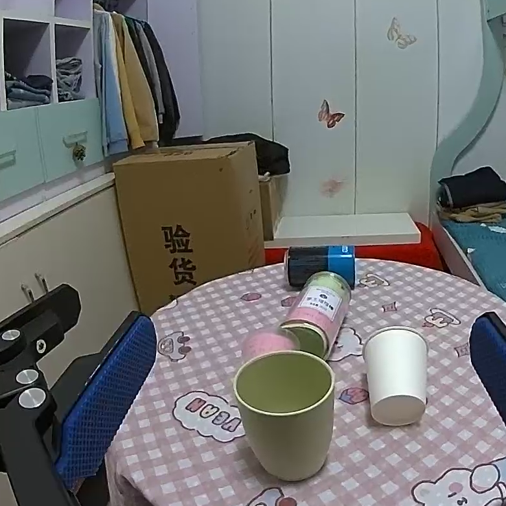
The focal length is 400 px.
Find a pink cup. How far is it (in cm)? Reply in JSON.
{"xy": [265, 340], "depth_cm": 41.4}
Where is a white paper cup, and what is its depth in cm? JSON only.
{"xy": [394, 352], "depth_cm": 37.9}
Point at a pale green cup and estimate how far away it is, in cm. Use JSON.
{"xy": [283, 390], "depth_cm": 32.7}
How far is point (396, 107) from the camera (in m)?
1.834
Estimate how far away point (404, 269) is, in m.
0.687
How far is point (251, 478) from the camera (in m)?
0.295
